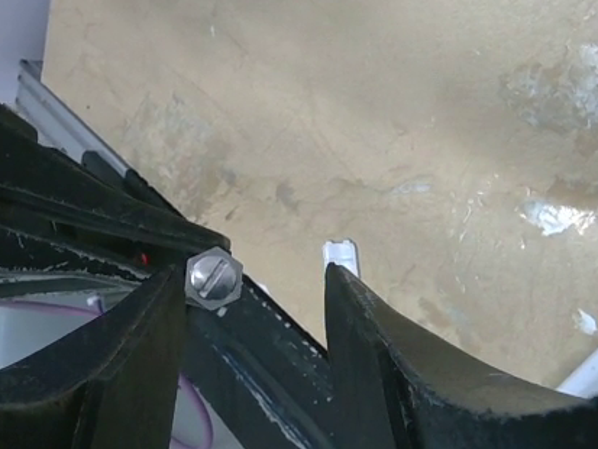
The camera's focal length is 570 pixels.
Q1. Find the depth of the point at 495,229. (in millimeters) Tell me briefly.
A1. 270 millimeters.

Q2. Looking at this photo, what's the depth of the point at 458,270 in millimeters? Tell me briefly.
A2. 285 millimeters, roughly.

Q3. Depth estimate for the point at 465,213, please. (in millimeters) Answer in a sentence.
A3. Its depth is about 279 millimeters.

